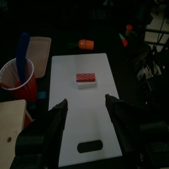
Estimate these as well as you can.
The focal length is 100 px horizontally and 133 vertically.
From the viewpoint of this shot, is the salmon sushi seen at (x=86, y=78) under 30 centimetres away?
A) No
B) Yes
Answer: A
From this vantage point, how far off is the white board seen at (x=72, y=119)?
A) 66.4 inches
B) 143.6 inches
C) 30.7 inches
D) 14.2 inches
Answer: D
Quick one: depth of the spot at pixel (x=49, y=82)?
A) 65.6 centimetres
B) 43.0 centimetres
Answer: B
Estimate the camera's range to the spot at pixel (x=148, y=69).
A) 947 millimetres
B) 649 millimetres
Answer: A
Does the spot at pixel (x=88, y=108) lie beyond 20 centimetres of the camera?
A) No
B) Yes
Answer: B
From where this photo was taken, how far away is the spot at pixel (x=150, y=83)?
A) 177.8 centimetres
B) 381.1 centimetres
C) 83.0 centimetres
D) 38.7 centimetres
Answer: D
